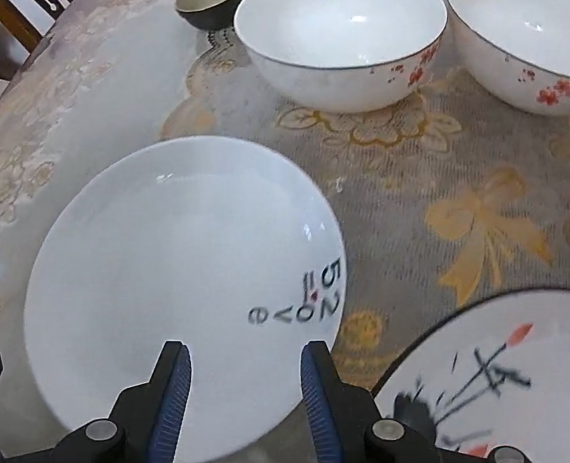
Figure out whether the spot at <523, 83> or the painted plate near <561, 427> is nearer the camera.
painted plate near <561, 427>
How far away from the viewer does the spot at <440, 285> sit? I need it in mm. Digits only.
195
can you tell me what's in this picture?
a gripper's two dark fingers are over a white plate with lettering on a patterned tablecloth, with white flowered bowls and another decorated plate nearby.
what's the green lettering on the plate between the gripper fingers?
the lettering on that plate is dark grey or black, not green.
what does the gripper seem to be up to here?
probably reaching for a plate
